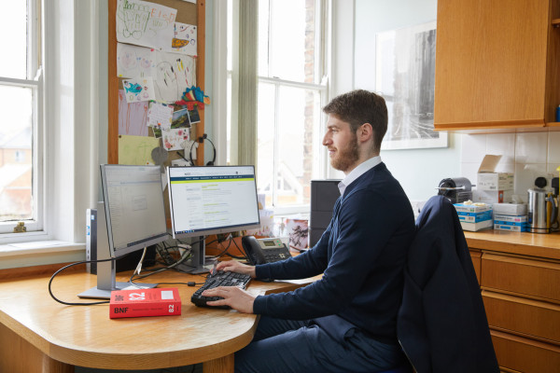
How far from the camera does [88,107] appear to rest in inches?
87.4

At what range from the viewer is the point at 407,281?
1.41 metres

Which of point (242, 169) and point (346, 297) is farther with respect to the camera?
point (242, 169)

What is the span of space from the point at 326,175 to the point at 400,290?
2.57 metres

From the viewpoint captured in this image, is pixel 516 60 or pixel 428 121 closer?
pixel 516 60

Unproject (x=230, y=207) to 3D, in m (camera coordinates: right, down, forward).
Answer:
(-0.24, 0.10, 2.23)

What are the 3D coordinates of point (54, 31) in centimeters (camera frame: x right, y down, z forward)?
(-112, -77, 229)

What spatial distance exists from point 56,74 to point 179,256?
3.63 ft

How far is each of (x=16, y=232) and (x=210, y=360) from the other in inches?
57.5

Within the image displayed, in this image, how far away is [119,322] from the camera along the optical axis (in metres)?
1.41

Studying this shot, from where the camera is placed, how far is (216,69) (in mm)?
2734

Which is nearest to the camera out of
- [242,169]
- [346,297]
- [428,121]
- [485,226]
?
[346,297]

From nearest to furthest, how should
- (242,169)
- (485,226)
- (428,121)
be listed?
(242,169) → (485,226) → (428,121)

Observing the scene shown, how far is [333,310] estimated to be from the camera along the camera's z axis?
144 cm

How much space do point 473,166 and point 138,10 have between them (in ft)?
7.60

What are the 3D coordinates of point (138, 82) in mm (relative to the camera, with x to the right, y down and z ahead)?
(-735, -541, 2389)

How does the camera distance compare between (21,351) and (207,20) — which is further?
(207,20)

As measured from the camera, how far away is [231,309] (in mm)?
1528

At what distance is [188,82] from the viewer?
261cm

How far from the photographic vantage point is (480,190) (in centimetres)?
295

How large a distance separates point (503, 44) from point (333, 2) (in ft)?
5.74

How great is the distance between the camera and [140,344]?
48.1 inches

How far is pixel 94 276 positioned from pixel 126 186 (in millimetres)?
535
